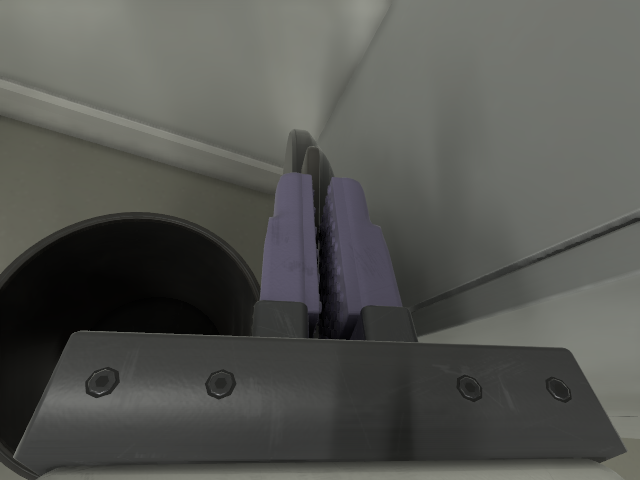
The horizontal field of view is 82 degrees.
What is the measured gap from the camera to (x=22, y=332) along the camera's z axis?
38.3 centimetres

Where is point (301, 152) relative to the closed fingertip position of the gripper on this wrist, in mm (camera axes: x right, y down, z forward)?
(-7, -35, 51)

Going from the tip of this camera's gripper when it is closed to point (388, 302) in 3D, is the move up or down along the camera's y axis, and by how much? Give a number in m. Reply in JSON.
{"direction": "down", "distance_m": 0.022}

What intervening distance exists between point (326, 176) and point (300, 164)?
0.056 feet

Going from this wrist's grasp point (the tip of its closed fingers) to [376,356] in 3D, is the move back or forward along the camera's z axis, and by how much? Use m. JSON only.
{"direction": "back", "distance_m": 0.064}

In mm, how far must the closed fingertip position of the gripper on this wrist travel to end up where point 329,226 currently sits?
18

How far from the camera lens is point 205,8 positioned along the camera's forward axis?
49.2cm

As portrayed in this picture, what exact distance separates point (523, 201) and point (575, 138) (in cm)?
3.2

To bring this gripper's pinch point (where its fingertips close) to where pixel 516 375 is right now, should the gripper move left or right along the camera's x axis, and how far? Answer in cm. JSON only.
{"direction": "right", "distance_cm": 3.9}

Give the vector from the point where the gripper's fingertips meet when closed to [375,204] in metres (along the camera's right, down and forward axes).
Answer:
(0.053, -0.025, 0.208)

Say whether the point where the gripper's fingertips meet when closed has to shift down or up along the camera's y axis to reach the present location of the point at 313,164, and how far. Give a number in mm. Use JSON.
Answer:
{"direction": "up", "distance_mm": 21}

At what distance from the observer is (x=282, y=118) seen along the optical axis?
0.654 m

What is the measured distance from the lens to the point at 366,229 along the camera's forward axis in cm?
10.2

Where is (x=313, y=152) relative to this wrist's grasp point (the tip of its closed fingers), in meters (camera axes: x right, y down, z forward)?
(0.000, -0.026, 0.013)

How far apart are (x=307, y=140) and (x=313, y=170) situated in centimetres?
6.1

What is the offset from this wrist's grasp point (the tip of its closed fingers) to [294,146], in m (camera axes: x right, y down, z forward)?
(-0.011, -0.040, 0.057)

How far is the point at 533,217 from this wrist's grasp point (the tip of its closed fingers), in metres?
0.101

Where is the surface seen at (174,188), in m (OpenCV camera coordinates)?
(-0.306, -0.108, 0.777)

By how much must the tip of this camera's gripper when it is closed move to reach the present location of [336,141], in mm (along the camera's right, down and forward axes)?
(27, -137, 412)

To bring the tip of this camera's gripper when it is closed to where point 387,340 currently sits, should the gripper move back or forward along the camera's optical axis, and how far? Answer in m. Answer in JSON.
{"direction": "back", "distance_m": 0.055}
